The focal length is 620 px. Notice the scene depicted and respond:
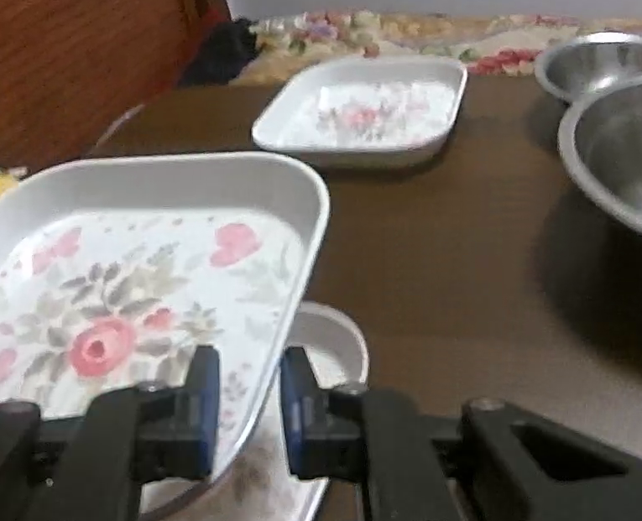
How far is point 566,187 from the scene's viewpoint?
346 millimetres

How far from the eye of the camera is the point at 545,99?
0.433 meters

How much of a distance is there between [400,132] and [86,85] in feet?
2.577

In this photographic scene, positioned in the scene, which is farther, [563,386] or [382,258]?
[382,258]

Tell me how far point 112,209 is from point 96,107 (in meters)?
0.940

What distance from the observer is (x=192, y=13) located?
4.153 feet

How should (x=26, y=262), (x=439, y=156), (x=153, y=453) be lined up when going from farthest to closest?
(x=439, y=156) > (x=26, y=262) > (x=153, y=453)

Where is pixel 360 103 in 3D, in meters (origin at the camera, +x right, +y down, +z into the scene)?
(0.032, -0.121, 0.473)

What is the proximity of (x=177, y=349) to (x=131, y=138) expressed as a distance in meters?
0.408

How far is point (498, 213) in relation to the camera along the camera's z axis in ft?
1.115

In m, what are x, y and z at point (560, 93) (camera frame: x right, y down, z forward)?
(0.153, -0.102, 0.360)

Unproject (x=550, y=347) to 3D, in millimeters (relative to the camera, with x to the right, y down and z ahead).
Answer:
(101, 39, 257)

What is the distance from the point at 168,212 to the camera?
0.652 ft

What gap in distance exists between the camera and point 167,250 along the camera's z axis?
18.6cm

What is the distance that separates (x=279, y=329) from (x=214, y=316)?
0.090 ft

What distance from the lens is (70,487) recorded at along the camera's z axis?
67 millimetres

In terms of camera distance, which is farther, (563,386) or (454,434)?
(563,386)

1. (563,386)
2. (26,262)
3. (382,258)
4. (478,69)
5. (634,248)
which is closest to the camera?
(26,262)

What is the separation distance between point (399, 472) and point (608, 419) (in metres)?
0.184

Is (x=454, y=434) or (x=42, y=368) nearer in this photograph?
(x=454, y=434)

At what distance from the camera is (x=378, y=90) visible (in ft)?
1.599

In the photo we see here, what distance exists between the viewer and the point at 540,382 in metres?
0.245

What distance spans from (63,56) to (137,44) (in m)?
0.210
